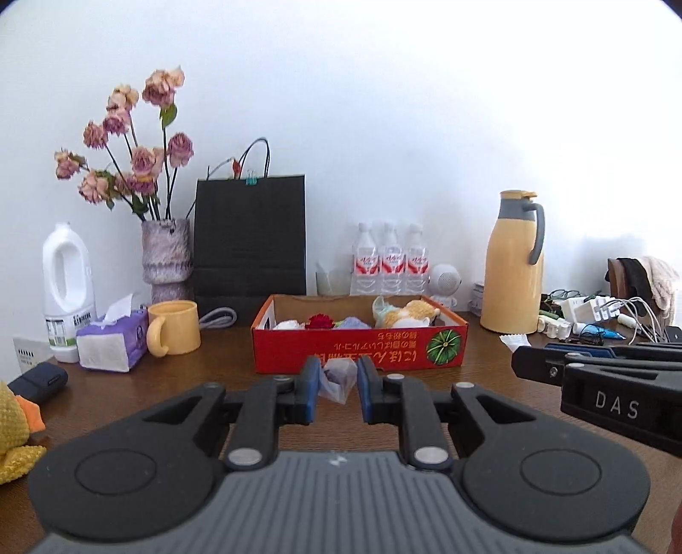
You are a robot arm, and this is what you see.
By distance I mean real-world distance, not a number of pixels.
what is distance between the point at x=312, y=333 and the point at x=192, y=108
Answer:
27.8 in
If you stretched a string from the point at x=450, y=347 straight to the point at x=93, y=324, how long would it be?
Answer:
22.8 in
By how much does the camera's distance to the point at x=316, y=311 exceed its distance to the point at x=450, y=347?
Answer:
8.1 in
Estimate how far the point at x=195, y=99 lies from the point at x=340, y=43 in the physical scene.
Answer:
16.9 in
From the camera, how far is the point at x=312, y=333?
Answer:
17.7 in
